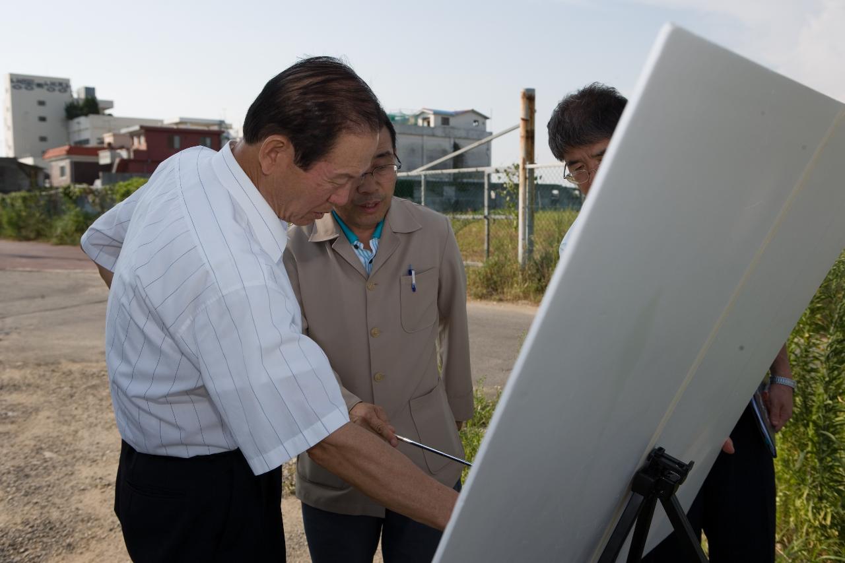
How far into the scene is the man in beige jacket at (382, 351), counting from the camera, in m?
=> 2.91
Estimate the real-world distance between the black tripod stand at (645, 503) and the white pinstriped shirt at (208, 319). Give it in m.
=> 0.84
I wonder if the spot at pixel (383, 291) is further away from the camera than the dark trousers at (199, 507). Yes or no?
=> yes
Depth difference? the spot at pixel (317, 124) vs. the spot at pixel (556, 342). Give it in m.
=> 0.69
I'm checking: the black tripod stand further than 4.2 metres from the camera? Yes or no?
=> no
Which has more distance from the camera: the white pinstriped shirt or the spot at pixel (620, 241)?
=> white pinstriped shirt
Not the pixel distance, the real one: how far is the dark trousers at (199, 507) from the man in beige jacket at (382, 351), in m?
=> 0.80
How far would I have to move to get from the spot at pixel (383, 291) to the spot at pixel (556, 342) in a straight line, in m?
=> 1.43
